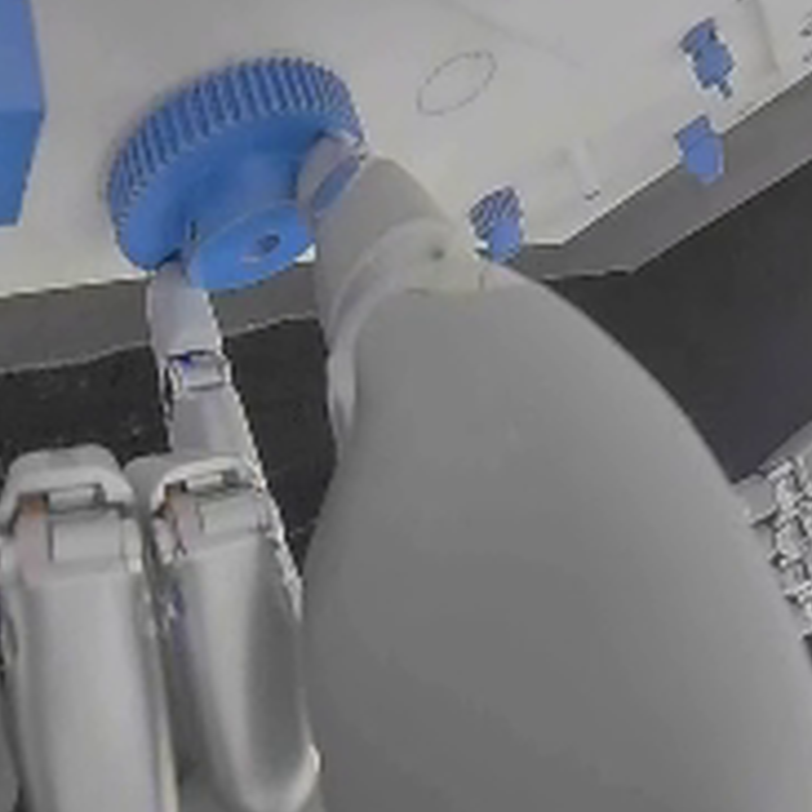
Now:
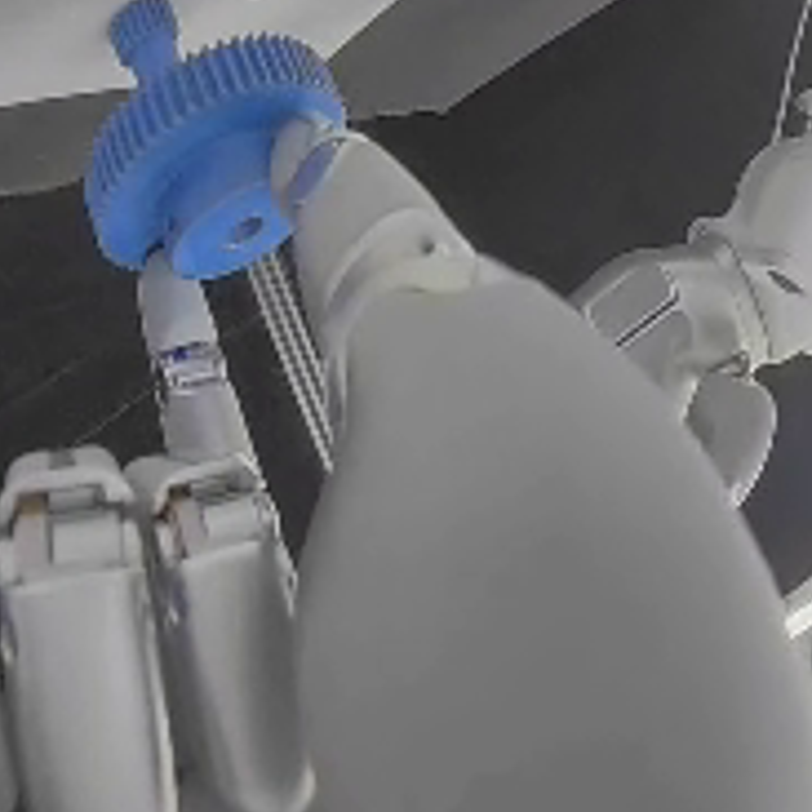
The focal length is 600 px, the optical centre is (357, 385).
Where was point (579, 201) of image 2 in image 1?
[756, 363]
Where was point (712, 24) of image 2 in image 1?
out of view
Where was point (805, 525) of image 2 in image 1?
out of view
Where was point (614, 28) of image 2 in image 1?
[792, 196]
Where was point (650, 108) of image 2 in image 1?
out of view
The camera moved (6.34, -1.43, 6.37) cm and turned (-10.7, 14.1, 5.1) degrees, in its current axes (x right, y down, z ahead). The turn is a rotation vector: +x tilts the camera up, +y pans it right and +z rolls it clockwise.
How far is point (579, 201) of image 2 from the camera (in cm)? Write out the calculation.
In image 1: (756, 363)
Lens distortion: too large to triangulate
Depth ≈ 89.0 cm
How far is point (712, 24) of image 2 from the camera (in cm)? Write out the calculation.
In image 1: out of view, so can't triangulate
Depth ≈ 71.7 cm
